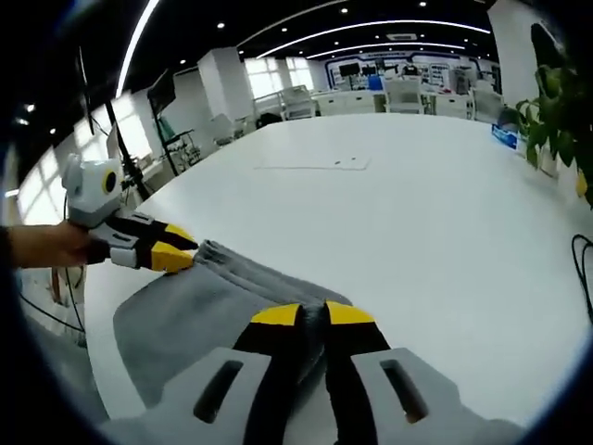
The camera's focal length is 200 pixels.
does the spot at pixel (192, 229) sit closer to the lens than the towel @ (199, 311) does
no
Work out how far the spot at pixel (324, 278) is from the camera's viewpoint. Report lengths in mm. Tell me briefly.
The camera sees the spot at pixel (324, 278) at a depth of 177 mm.
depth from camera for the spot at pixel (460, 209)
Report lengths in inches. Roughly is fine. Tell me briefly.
Relative to the camera, the spot at pixel (460, 209) sits at a depth of 8 in.
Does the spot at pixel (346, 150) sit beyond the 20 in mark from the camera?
no
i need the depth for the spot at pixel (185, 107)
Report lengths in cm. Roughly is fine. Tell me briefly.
From where the picture was taken, the spot at pixel (185, 107) is about 371 cm away.
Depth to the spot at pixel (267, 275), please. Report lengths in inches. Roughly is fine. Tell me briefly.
The spot at pixel (267, 275) lies at roughly 7 in from the camera.
